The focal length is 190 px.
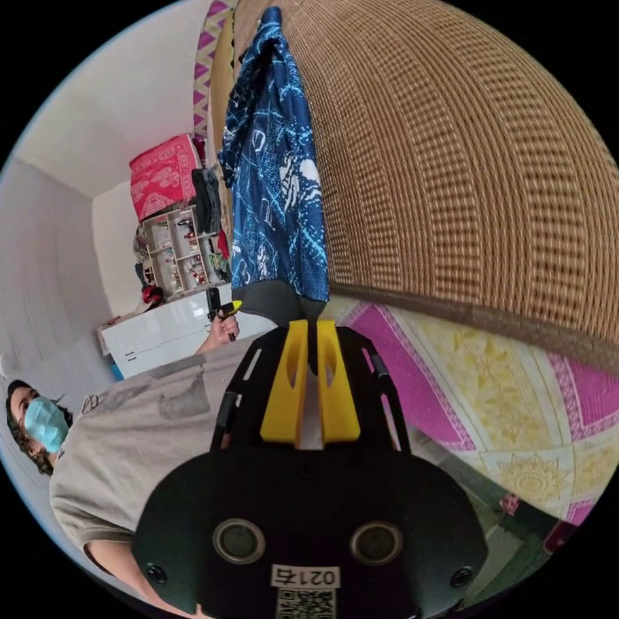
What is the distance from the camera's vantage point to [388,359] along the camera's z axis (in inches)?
8.03

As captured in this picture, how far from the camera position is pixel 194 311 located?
2.060 metres

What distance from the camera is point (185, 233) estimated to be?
7.137 ft

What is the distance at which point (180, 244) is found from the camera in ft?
7.209
